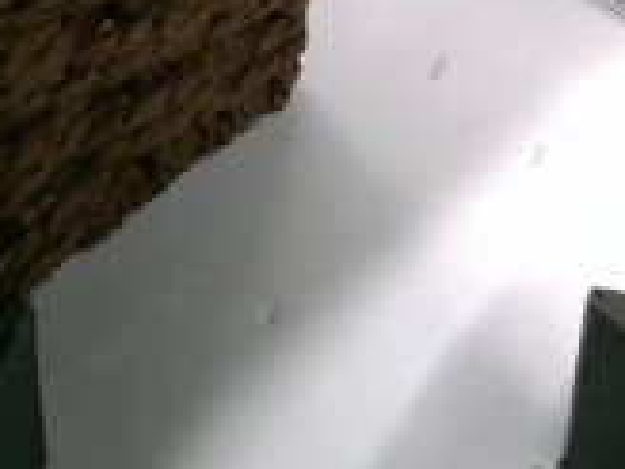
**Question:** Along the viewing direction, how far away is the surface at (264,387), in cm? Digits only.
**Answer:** 10.7

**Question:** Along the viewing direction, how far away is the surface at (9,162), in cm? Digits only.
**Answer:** 9.1

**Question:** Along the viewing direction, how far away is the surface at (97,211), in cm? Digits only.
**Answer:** 10.9

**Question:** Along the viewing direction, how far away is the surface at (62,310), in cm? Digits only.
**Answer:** 11.0

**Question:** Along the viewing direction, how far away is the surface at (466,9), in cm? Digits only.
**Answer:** 14.9

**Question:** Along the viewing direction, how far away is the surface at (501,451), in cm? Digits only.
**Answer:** 10.5

